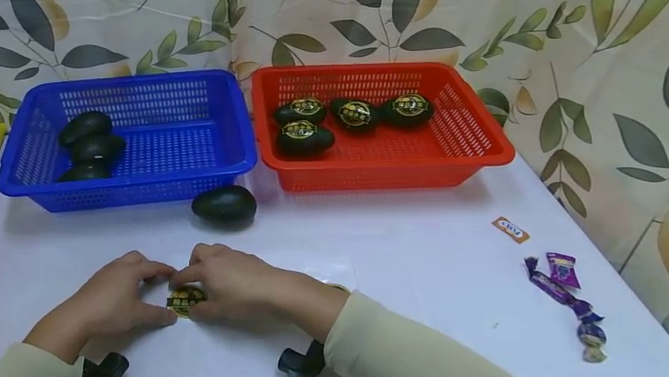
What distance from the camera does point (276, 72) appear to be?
0.742 metres

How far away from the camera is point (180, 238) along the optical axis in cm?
61.0

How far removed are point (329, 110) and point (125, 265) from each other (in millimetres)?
456

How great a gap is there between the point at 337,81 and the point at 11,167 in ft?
1.785

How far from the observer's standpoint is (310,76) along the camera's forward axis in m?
0.772

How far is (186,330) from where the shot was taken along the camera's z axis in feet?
1.694

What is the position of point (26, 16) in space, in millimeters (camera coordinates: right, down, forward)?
(-437, -275, 541)

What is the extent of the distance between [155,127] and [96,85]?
12.9cm

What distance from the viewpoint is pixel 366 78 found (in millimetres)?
802

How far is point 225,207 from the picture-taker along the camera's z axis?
0.602 meters

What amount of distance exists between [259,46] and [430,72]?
0.302 m

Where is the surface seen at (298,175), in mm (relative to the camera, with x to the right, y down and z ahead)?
(-52, -21, 643)

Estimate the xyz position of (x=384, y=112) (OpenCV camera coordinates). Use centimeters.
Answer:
(8.4, -14.8, 80.4)

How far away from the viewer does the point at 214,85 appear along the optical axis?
2.317 ft

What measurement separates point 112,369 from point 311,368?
20.8 cm

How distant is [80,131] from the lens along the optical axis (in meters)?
0.646

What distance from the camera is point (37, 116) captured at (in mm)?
619
